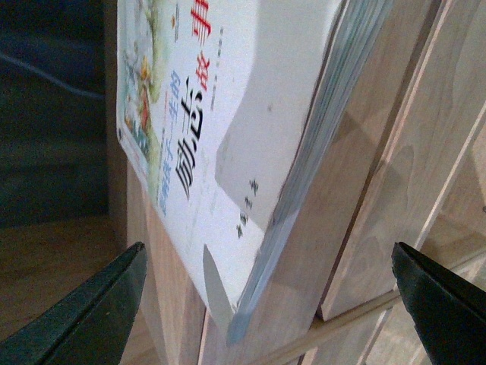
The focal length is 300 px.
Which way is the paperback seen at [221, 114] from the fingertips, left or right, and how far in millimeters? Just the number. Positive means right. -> -16
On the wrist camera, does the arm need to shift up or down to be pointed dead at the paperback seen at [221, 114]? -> up
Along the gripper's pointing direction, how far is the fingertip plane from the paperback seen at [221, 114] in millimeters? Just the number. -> 35
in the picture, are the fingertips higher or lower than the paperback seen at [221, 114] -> lower
